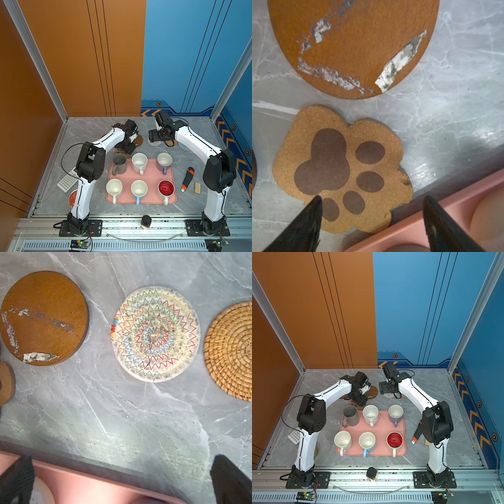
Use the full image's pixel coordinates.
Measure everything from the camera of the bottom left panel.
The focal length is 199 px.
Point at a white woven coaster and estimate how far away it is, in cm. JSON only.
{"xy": [155, 334], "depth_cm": 23.2}
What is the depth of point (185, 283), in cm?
24.2
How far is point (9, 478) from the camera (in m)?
0.077
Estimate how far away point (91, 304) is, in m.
0.248
